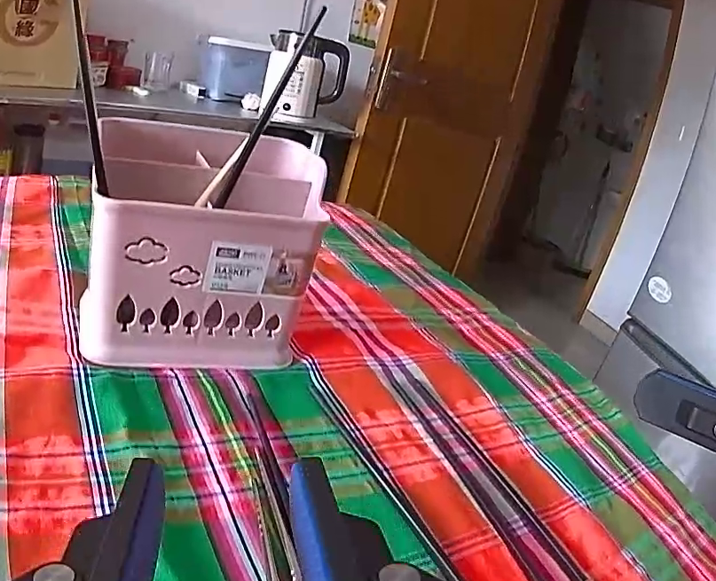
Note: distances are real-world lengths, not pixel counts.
Straight-line distance, the point at 357,145 to the point at 97,32: 84 cm.
Straight-line distance, the point at 152,254 to the point at 82,427: 11 cm.
Straight-line distance, the point at 576,279 to the point at 9,2: 384 cm.
